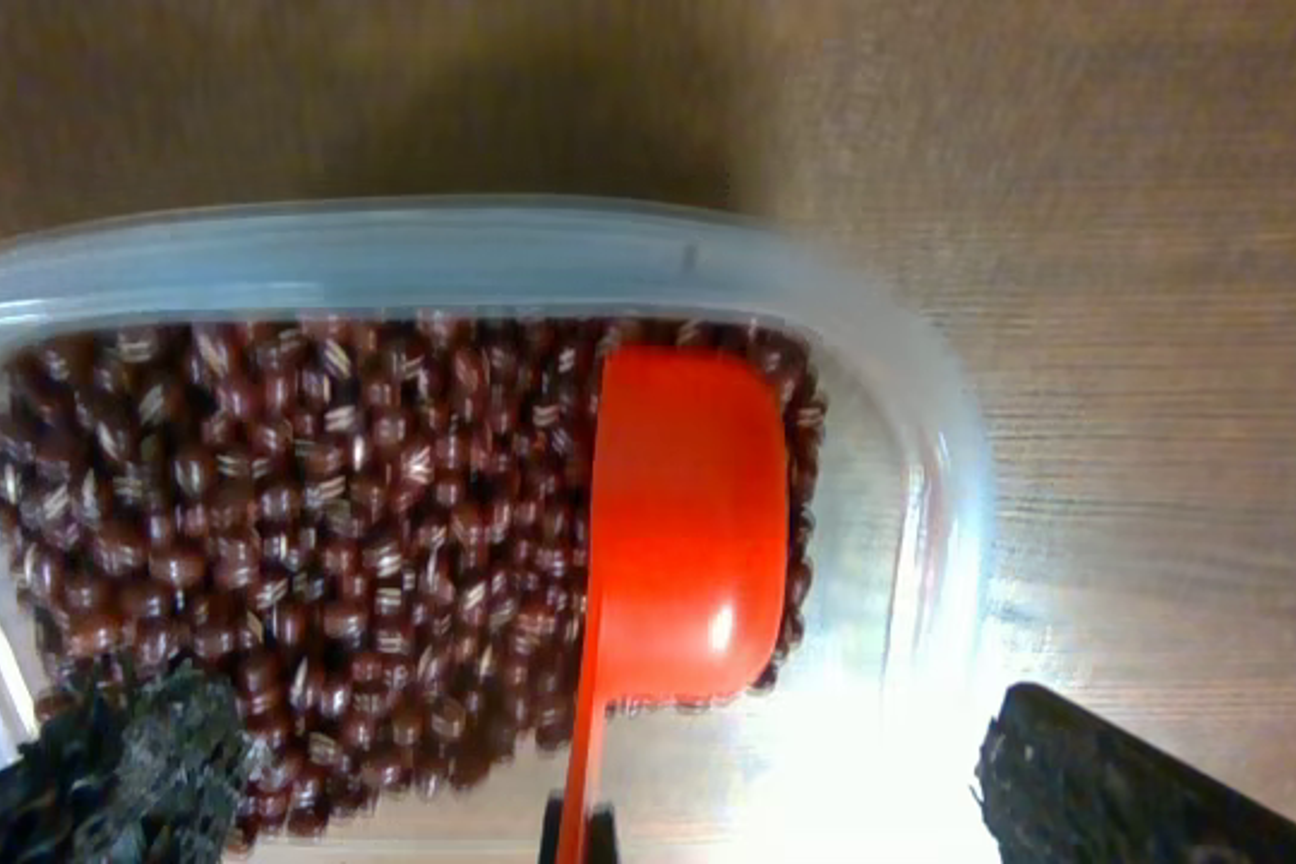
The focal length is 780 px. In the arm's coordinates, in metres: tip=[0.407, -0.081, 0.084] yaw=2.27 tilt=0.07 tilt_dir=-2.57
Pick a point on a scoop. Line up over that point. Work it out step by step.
Scoop: at (687, 505)
Where the gripper would land: (623, 632)
Error right in the picture ≈ 0.009 m
Error up in the picture ≈ 0.019 m
Picture right, in the arm's axes = (cos(yaw), sin(yaw)) = (cos(2.27), sin(2.27)) = (-0.644, 0.765)
Picture up, in the arm's axes = (-sin(yaw), cos(yaw)) = (-0.765, -0.644)
Move = error right × picture right + error up × picture up = 0.009 × (-0.644, 0.765) + 0.019 × (-0.765, -0.644) = (-0.020, -0.005) m
New position = tip + move = (0.407, -0.081) + (-0.020, -0.005) = (0.387, -0.086) m
Distance to move = √((-0.020)² + (-0.005)²) = 0.021 m
Lined up to begin with (within 0.02 m)? 0.021 ≥ 0.02, so no
